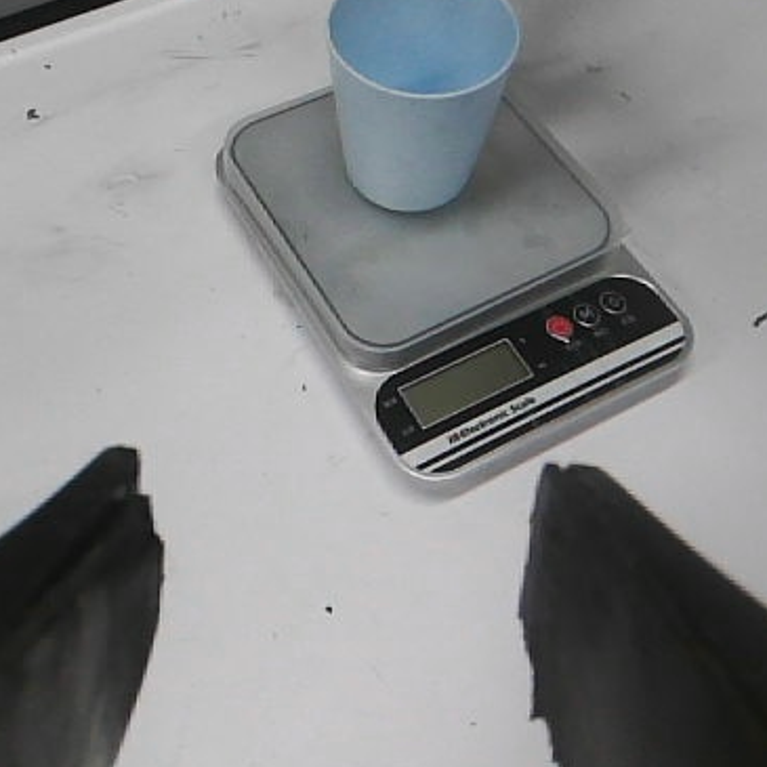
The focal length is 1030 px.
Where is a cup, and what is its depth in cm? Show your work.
Position in the image: (423, 32)
Opposite edges: (334, 93), (502, 82)
Size in the image = √((502 − 334)² + (93 − 82)²) = 168 px
True size ≈ 6.6 cm
Depth = focal length × true size ÷ size in the image = 1030 × 6.6 ÷ 168 = 40.5 cm
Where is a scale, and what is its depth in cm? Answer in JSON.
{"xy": [492, 322], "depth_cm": 43.8}
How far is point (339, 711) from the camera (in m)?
0.367
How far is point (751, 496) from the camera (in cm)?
41.9
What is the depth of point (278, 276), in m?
0.477
